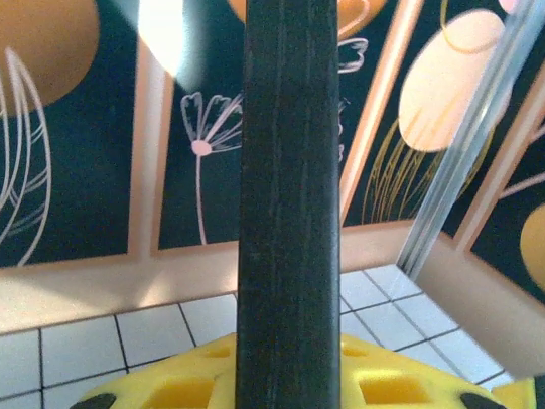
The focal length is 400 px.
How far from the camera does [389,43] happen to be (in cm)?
58.7

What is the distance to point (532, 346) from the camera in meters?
0.705

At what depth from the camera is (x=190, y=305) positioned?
662 mm

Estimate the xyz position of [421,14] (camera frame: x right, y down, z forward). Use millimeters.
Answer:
(222, -282, 586)

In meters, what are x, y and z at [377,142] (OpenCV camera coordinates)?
(0.181, -0.107, 0.685)

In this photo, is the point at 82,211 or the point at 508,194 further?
the point at 508,194

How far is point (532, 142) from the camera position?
2.273 ft

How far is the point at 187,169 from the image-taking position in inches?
21.39

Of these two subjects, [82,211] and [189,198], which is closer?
[82,211]

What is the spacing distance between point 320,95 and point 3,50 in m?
0.435

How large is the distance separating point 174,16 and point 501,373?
0.750 meters

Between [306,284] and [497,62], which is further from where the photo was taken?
[497,62]

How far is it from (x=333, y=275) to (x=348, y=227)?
72.6 centimetres

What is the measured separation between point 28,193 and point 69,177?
47 mm

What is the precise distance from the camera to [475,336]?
2.604 ft

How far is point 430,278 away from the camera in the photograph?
88.8 centimetres

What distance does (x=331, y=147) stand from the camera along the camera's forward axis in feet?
0.203

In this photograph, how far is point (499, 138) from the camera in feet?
2.433

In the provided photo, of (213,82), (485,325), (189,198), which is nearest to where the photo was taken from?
(213,82)

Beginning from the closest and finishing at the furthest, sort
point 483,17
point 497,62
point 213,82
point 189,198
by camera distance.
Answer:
1. point 213,82
2. point 189,198
3. point 483,17
4. point 497,62

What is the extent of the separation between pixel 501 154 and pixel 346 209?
31.1 centimetres

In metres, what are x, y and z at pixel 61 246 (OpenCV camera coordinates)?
(-0.273, 0.054, 0.516)

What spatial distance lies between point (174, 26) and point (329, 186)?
1.449ft
